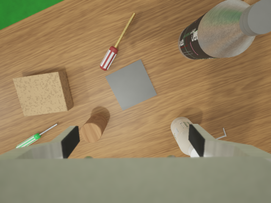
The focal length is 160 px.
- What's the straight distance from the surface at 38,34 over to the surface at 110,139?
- The distance is about 10.9 inches.
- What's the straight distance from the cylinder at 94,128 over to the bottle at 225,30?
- The distance is about 10.3 inches.
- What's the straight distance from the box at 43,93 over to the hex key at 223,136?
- The distance is about 16.1 inches.
